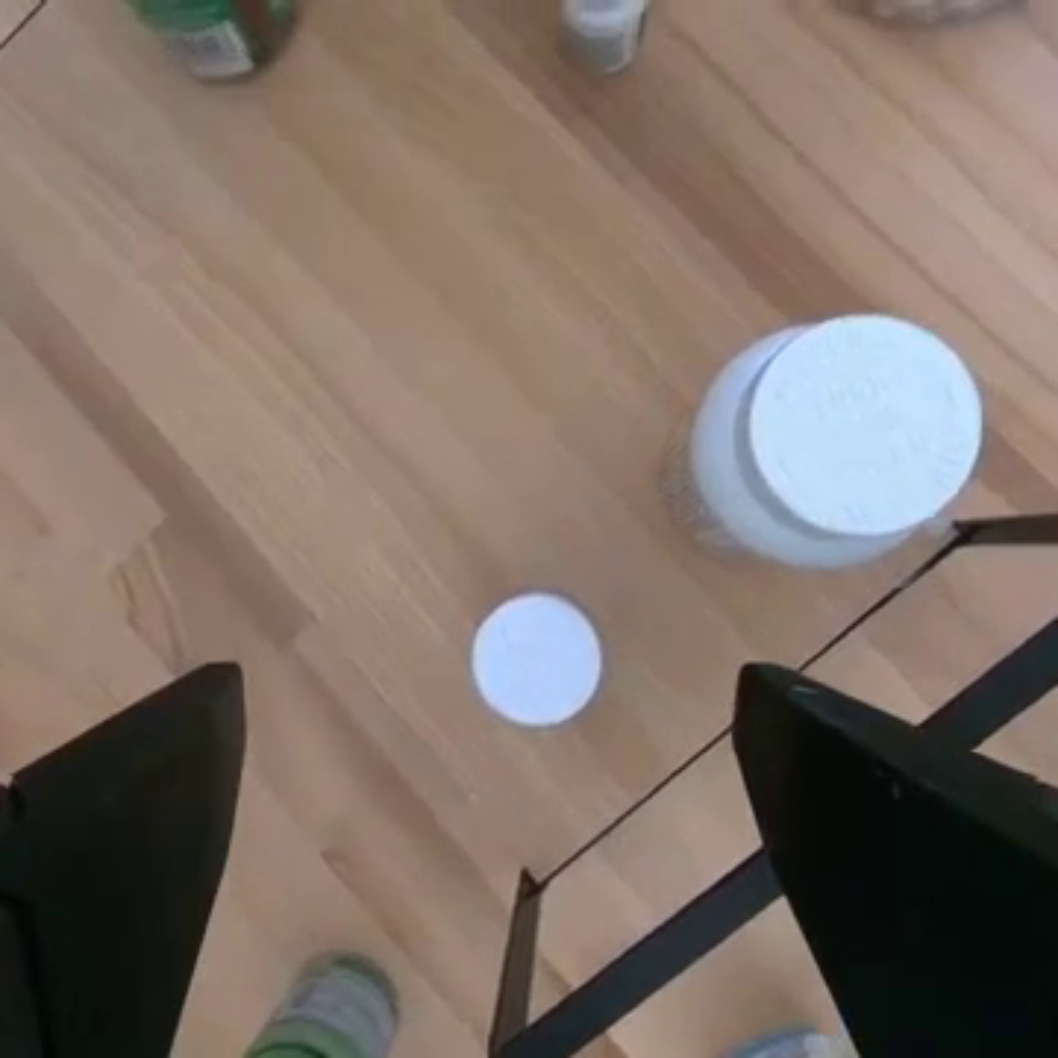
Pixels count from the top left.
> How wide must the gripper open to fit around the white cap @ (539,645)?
That'd be about 0.038 m.
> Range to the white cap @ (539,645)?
It's about 0.280 m away.
